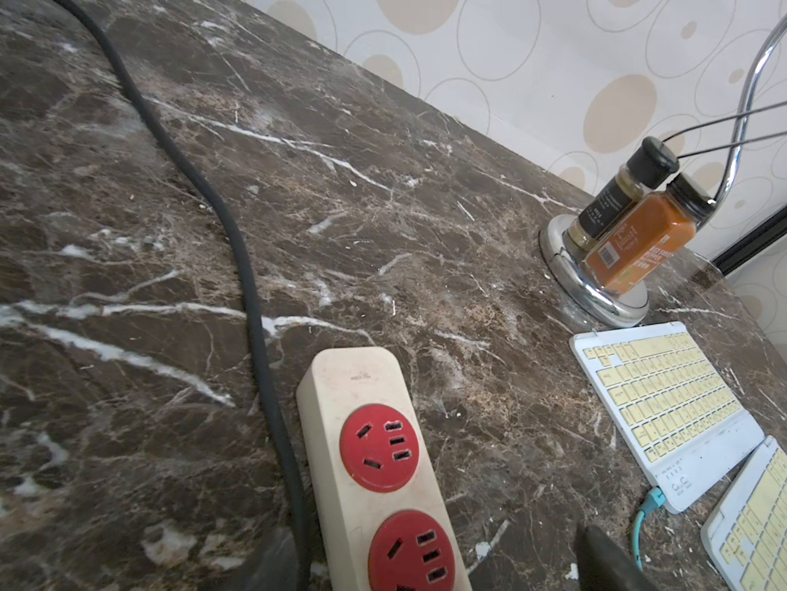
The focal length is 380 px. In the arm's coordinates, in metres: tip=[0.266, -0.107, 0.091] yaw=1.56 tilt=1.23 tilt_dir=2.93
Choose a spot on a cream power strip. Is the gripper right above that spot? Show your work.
Cream power strip: at (398, 577)
Where the gripper would land: (356, 584)
Error right in the picture ≈ 0.015 m
Error up in the picture ≈ 0.003 m
Picture right, in the arm's axes = (cos(yaw), sin(yaw)) = (cos(1.56), sin(1.56)) = (0.011, 1.000)
Picture up, in the arm's axes = (-sin(yaw), cos(yaw)) = (-1.000, 0.011)
Move = error right * picture right + error up * picture up = 0.015 * (0.011, 1.000) + 0.003 * (-1.000, 0.011) = (-0.003, 0.015) m
Goal = tip + move = (0.266, -0.107) + (-0.003, 0.015) = (0.263, -0.092) m
Length of the move = sqrt((-0.003)^2 + 0.015^2) = 0.015 m
Lined up (within 0.02 m)? 0.015 < 0.02, so yes
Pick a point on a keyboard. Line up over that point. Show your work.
Keyboard: at (689, 430)
Where the gripper would land: (356, 584)
Error right in the picture ≈ 0.311 m
Error up in the picture ≈ 0.138 m
Picture right, in the arm's axes = (cos(yaw), sin(yaw)) = (cos(1.56), sin(1.56)) = (0.011, 1.000)
Picture up, in the arm's axes = (-sin(yaw), cos(yaw)) = (-1.000, 0.011)
Move = error right * picture right + error up * picture up = 0.311 * (0.011, 1.000) + 0.138 * (-1.000, 0.011) = (-0.135, 0.313) m
Goal = tip + move = (0.266, -0.107) + (-0.135, 0.313) = (0.131, 0.206) m
Length of the move = sqrt((-0.135)^2 + 0.313^2) = 0.341 m
Already lined up (within 0.02 m)? 0.341 >= 0.02, so no
